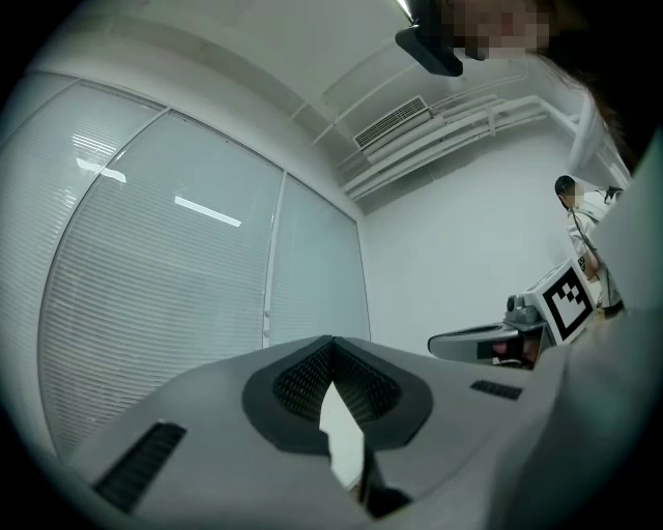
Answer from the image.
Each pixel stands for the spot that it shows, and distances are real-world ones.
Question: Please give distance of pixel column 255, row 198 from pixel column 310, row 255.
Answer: 55.6 centimetres

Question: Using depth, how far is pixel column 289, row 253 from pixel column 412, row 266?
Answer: 123.1 centimetres

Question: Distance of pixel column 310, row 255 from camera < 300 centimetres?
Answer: yep

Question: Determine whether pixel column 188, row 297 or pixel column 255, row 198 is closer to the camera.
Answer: pixel column 188, row 297

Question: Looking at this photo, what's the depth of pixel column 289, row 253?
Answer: 102.4 centimetres

